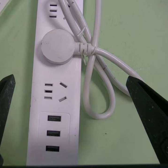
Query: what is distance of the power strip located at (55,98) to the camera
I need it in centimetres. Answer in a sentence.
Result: The power strip located at (55,98) is at a depth of 14.4 centimetres.
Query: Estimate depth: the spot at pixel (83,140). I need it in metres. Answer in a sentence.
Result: The spot at pixel (83,140) sits 0.172 metres from the camera.
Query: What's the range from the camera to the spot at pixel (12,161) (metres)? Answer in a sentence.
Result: In camera coordinates, the spot at pixel (12,161) has a depth of 0.159 metres.
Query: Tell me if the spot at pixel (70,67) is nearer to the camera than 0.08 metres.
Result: No.
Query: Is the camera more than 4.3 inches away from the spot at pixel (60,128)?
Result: Yes.
